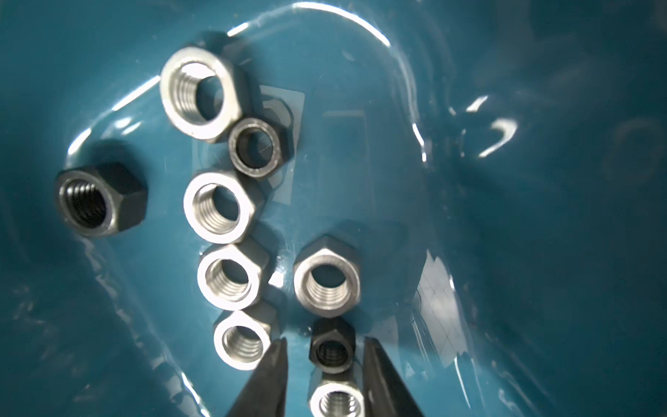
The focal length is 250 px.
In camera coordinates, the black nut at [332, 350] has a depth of 9.8 cm.
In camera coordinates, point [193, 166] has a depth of 8.9 cm.
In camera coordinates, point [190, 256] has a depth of 9.7 cm.
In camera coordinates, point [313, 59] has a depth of 7.7 cm.
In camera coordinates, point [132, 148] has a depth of 8.8 cm.
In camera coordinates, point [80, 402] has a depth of 8.3 cm.
